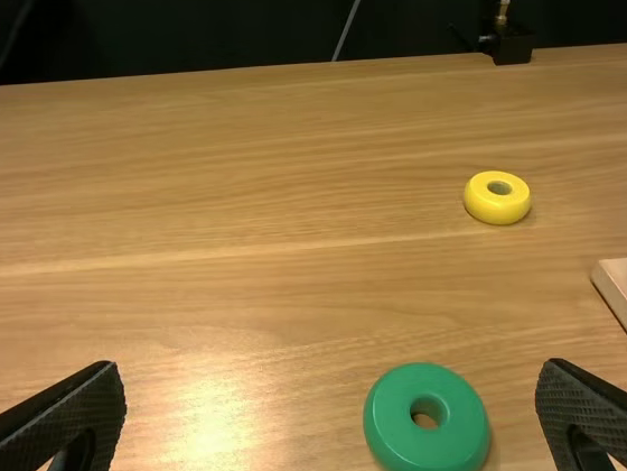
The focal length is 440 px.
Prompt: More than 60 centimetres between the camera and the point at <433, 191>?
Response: no

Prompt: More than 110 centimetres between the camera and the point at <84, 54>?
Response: no

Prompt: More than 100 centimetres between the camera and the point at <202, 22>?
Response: no

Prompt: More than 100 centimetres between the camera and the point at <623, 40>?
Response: no

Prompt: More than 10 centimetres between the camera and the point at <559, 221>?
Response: yes

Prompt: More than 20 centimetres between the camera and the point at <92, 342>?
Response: yes

